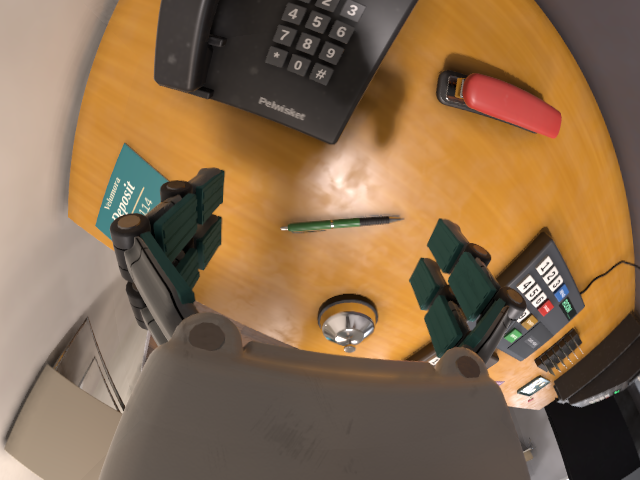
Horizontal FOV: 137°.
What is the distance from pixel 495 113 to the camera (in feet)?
0.58

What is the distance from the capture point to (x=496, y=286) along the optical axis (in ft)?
0.32

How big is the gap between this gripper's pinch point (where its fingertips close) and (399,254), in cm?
20.3

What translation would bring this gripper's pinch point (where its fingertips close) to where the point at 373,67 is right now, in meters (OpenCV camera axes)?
(0.039, -0.133, 0.032)

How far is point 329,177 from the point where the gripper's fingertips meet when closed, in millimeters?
141

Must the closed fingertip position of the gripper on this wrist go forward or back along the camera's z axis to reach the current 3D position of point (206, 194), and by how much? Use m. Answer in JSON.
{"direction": "back", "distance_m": 0.037}

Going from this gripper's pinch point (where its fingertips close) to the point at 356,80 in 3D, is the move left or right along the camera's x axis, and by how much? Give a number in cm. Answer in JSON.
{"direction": "right", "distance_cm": 2.6}

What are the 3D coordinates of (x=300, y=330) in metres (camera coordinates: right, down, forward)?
(-0.031, 0.144, 0.408)

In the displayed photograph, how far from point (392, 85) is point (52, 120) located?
41.3cm

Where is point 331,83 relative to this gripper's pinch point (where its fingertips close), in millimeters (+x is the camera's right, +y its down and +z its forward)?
(5, -124, 47)

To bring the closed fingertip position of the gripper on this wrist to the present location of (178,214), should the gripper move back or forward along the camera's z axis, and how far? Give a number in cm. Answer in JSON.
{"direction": "back", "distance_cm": 5.9}

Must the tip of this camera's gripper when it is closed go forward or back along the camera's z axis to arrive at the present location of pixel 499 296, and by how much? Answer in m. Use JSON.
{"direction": "back", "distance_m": 0.060}

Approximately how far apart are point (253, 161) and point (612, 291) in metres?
0.87

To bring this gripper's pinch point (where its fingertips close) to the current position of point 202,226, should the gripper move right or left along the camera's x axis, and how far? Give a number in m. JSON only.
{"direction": "left", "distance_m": 0.066}

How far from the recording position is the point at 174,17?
0.13 meters

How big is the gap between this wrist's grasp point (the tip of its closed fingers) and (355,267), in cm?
19.8

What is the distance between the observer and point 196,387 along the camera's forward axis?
1.48 inches

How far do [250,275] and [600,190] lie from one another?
1.879 feet

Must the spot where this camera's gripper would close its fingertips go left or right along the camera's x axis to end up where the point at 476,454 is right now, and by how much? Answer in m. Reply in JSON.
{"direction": "right", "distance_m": 0.026}

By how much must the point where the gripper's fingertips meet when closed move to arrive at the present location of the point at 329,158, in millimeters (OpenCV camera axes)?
(6, -78, 116)
